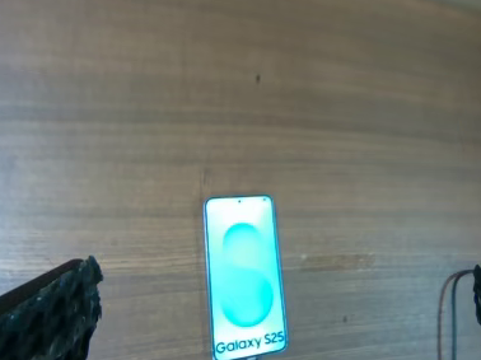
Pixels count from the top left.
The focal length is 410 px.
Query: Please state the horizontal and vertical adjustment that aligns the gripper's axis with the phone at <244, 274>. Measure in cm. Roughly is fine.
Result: Move 5 cm to the left and 21 cm down.
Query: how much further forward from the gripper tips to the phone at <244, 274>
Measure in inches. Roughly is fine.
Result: The phone at <244, 274> is 9 in ahead.
